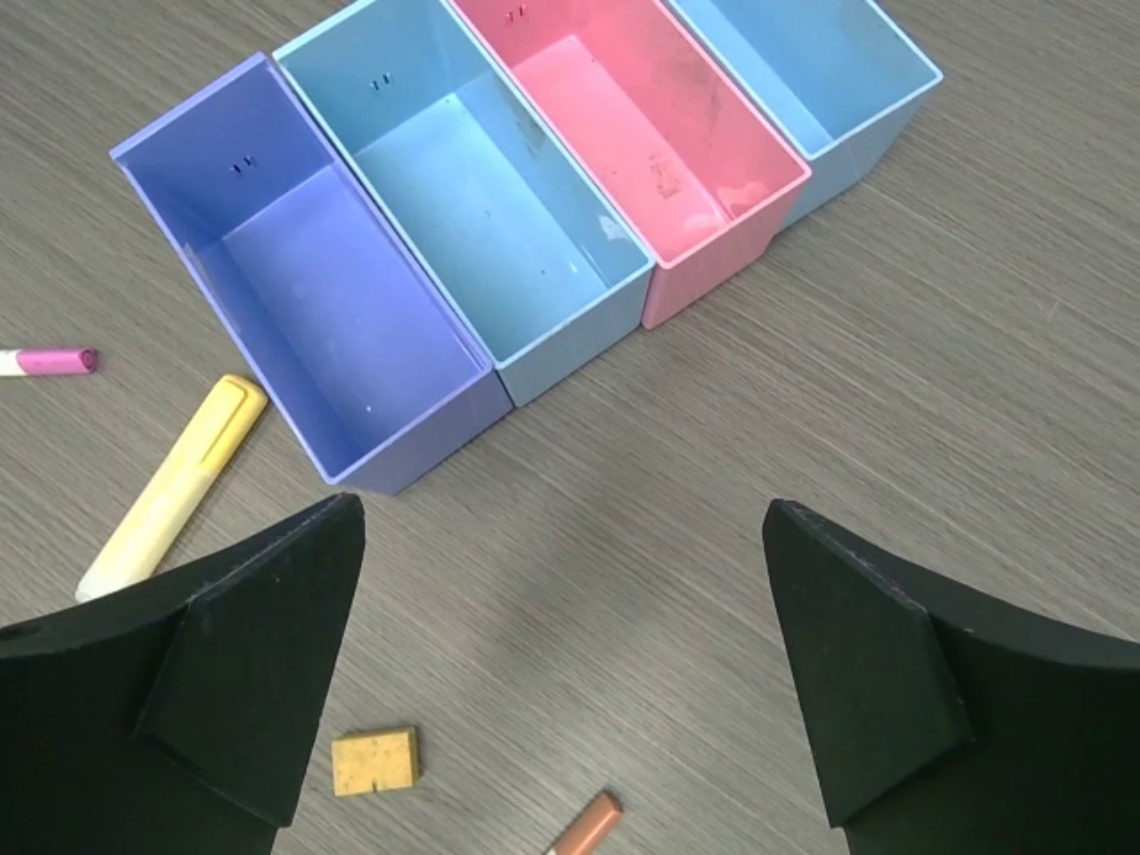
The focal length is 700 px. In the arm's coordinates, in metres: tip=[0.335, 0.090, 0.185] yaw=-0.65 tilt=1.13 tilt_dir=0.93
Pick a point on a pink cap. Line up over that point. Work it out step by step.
Pink cap: at (77, 360)
Spot straight below the gripper: (567, 562)
Error right in the image ≈ -0.232 m
Error up in the image ≈ 0.090 m
Image right, in the arm's axes = (cos(yaw), sin(yaw)) = (cos(-0.65), sin(-0.65)) = (0.796, -0.605)
Image up, in the arm's axes = (-sin(yaw), cos(yaw)) = (0.605, 0.796)
Move = error right × image right + error up × image up = -0.232 × (0.796, -0.605) + 0.090 × (0.605, 0.796) = (-0.130, 0.212) m
New position = tip + move = (0.335, 0.090) + (-0.130, 0.212) = (0.205, 0.302) m
Length of the move = √((-0.130)² + 0.212²) = 0.249 m
Already lined up (within 0.02 m)? 0.249 ≥ 0.02, so no
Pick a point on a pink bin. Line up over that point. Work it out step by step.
Pink bin: at (702, 177)
Spot straight below the gripper: (567, 562)
Error right in the image ≈ 0.065 m
Error up in the image ≈ 0.187 m
Image right, in the arm's axes = (cos(yaw), sin(yaw)) = (cos(-0.65), sin(-0.65)) = (0.796, -0.605)
Image up, in the arm's axes = (-sin(yaw), cos(yaw)) = (0.605, 0.796)
Move = error right × image right + error up × image up = 0.065 × (0.796, -0.605) + 0.187 × (0.605, 0.796) = (0.165, 0.110) m
New position = tip + move = (0.335, 0.090) + (0.165, 0.110) = (0.500, 0.200) m
Length of the move = √(0.165² + 0.110²) = 0.198 m
Already lined up (within 0.02 m)? 0.198 ≥ 0.02, so no
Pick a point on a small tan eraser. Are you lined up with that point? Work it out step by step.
Small tan eraser: at (378, 761)
Spot straight below the gripper: (567, 562)
Error right in the image ≈ -0.076 m
Error up in the image ≈ -0.082 m
Image right, in the arm's axes = (cos(yaw), sin(yaw)) = (cos(-0.65), sin(-0.65)) = (0.796, -0.605)
Image up, in the arm's axes = (-sin(yaw), cos(yaw)) = (0.605, 0.796)
Move = error right × image right + error up × image up = -0.076 × (0.796, -0.605) + (-0.082) × (0.605, 0.796) = (-0.110, -0.019) m
New position = tip + move = (0.335, 0.090) + (-0.110, -0.019) = (0.225, 0.071) m
Length of the move = √((-0.110)² + (-0.019)²) = 0.112 m
Lined up (within 0.02 m)? 0.112 ≥ 0.02, so no
